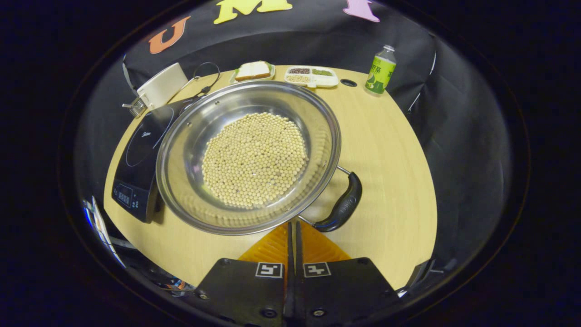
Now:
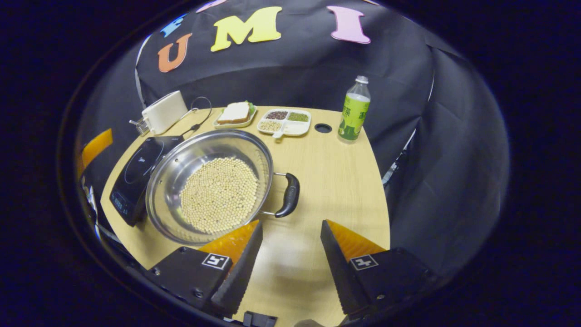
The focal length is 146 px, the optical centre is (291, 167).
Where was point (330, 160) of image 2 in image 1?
[367, 109]
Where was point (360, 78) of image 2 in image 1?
[387, 46]
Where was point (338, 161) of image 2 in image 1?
[374, 110]
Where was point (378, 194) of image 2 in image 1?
[414, 142]
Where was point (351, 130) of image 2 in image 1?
[380, 85]
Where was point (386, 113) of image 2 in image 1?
[394, 77]
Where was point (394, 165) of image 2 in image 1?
hidden
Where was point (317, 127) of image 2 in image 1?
[342, 81]
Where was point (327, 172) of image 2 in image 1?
[370, 119]
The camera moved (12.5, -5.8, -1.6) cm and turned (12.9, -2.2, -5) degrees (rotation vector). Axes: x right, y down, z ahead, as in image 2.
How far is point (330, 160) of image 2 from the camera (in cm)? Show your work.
Match in image 1: (367, 109)
Lens distortion: too large to triangulate
Depth ≈ 35.0 cm
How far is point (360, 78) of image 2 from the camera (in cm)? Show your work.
Match in image 1: (387, 46)
Lens distortion: too large to triangulate
Depth ≈ 24.8 cm
